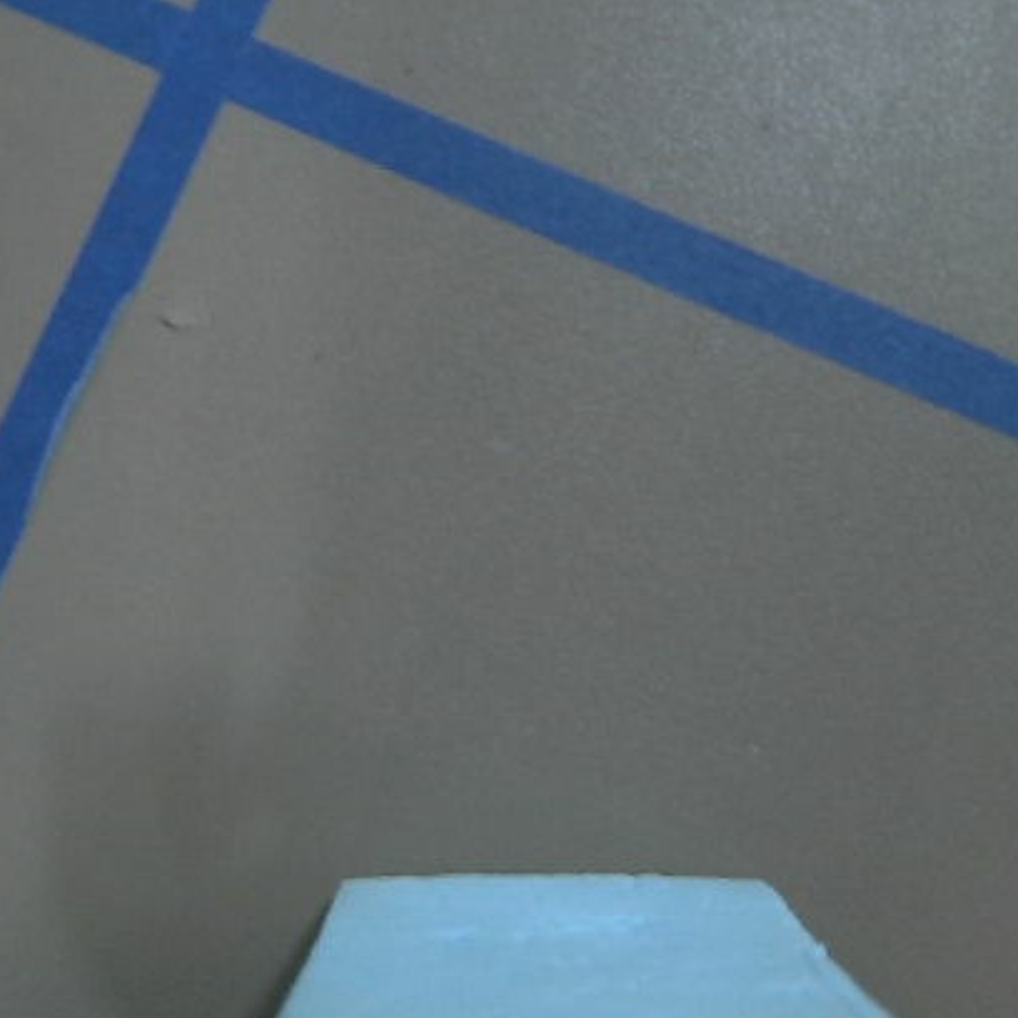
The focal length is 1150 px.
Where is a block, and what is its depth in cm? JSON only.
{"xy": [462, 991], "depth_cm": 11.4}
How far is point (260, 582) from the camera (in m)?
0.165
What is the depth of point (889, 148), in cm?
16.6
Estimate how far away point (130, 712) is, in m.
0.165
